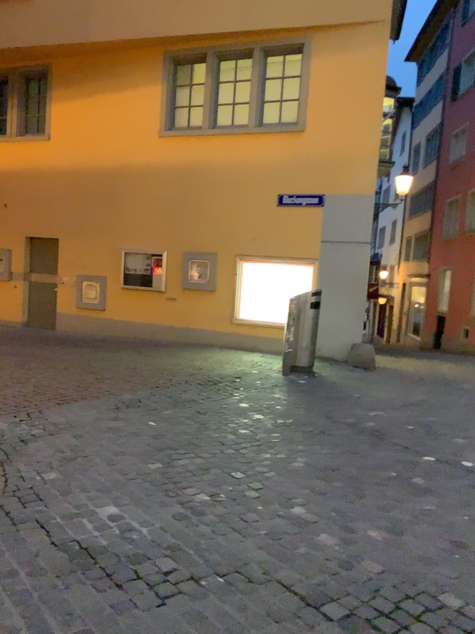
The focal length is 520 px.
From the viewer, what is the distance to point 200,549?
2.59m

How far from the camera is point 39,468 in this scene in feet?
11.5

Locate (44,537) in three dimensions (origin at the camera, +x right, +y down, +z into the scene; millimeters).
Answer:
(-958, 1133, 2611)

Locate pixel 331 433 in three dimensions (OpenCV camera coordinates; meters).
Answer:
(0.85, 1.11, 4.70)

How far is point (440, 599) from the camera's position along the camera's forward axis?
2.30 metres

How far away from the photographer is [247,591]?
7.45 ft

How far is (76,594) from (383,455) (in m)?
2.71

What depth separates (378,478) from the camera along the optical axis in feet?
12.1

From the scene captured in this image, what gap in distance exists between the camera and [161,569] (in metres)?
2.39

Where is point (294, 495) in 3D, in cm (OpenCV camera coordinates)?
(37, 117, 331)

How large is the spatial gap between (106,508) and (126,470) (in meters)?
0.57

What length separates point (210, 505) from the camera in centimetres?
309

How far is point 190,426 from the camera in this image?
4.70 meters

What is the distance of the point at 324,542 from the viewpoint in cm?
273
